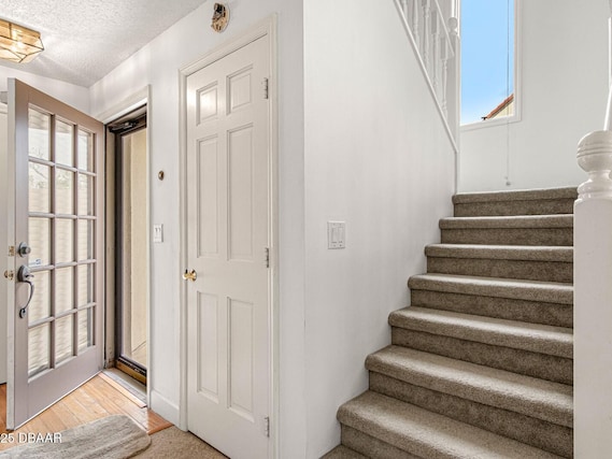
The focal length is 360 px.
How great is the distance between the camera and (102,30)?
2.40m

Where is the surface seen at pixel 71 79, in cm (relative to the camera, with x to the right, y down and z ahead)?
(-204, -131, 321)

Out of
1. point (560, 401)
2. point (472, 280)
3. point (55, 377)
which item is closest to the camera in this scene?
point (560, 401)

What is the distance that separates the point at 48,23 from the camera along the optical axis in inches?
91.0

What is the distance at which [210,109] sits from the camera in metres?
2.09

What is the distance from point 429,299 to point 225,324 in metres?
1.24

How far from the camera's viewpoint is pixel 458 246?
2.39 m

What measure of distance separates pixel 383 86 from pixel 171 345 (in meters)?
2.11

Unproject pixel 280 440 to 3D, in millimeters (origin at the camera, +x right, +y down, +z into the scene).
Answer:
(-118, 975, 1668)

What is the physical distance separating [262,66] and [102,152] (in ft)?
6.97

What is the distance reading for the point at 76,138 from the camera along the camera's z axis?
2917 mm

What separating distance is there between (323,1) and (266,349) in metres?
1.65

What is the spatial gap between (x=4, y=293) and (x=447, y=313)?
3.41 meters

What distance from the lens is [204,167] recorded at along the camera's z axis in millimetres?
2129

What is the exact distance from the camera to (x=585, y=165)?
112cm

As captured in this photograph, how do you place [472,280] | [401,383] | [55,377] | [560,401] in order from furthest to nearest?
[55,377] > [472,280] > [401,383] > [560,401]

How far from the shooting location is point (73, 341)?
290cm

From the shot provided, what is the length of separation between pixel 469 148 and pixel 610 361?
9.75 feet

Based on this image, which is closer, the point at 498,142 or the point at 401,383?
the point at 401,383

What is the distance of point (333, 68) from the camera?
1.71 m

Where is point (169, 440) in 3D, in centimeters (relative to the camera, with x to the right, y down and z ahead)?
(-80, 124, 214)

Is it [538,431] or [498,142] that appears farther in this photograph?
[498,142]
